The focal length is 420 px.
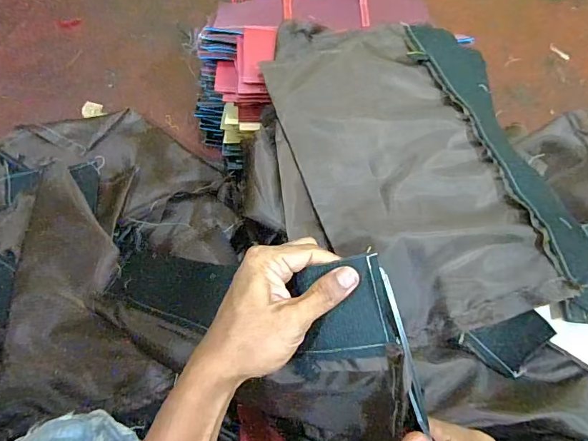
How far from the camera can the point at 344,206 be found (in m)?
0.549

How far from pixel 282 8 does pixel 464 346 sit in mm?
671

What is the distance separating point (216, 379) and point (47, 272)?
0.397 meters

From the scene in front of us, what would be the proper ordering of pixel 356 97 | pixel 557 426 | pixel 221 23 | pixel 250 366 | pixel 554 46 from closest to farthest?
1. pixel 250 366
2. pixel 557 426
3. pixel 356 97
4. pixel 221 23
5. pixel 554 46

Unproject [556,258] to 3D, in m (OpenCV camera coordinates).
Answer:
(0.293, 0.043, 0.501)

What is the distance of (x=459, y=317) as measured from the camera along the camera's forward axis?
504 mm

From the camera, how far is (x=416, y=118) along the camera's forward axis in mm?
583

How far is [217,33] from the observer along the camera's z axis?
652mm

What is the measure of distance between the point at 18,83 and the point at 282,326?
0.977 metres

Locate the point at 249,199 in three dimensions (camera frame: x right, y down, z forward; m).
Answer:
(-0.060, -0.028, 0.550)

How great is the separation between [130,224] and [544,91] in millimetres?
1062

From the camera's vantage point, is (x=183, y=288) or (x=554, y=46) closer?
(x=183, y=288)

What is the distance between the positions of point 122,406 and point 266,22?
68.5cm

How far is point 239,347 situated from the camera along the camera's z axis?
277 millimetres

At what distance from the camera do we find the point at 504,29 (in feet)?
4.141

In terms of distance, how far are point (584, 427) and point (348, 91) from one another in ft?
1.583

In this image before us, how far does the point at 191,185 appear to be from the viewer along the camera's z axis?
69.0 centimetres

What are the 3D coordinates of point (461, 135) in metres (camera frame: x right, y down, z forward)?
(0.213, -0.110, 0.559)

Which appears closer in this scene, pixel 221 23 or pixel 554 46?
pixel 221 23

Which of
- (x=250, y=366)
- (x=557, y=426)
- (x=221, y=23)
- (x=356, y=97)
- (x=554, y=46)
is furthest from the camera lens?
(x=554, y=46)

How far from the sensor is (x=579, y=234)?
532mm

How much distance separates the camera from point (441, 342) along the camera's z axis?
1.677 ft

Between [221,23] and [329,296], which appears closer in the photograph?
[329,296]
